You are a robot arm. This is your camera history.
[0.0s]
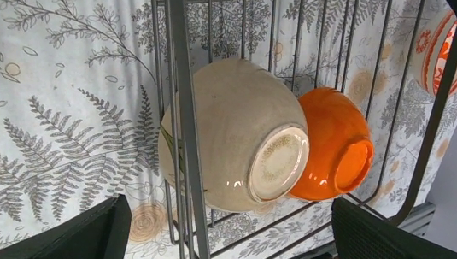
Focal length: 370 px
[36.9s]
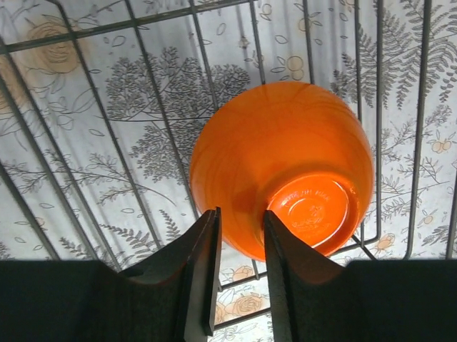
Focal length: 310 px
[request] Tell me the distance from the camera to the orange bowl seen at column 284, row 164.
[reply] About 14.1 cm.
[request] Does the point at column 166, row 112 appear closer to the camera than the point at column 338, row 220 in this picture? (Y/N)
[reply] N.
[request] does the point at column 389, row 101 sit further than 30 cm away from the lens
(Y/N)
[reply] N.
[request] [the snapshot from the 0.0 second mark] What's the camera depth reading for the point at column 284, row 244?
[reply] About 46.6 cm.
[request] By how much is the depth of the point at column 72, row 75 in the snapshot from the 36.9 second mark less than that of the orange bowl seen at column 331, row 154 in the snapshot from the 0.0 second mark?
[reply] 13.2 cm.
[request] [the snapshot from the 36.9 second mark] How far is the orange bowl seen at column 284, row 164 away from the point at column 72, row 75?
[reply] About 13.3 cm.
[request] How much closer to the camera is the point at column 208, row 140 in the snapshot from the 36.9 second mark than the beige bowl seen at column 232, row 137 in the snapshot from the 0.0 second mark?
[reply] 5.9 cm.
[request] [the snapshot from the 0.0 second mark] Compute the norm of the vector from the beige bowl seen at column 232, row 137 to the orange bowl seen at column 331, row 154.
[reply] About 12.3 cm.
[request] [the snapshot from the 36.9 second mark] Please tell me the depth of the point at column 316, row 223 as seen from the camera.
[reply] About 15.6 cm.
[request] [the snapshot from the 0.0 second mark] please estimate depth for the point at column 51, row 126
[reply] About 23.7 cm.
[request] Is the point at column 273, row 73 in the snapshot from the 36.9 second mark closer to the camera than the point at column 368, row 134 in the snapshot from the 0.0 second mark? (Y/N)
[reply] Y.
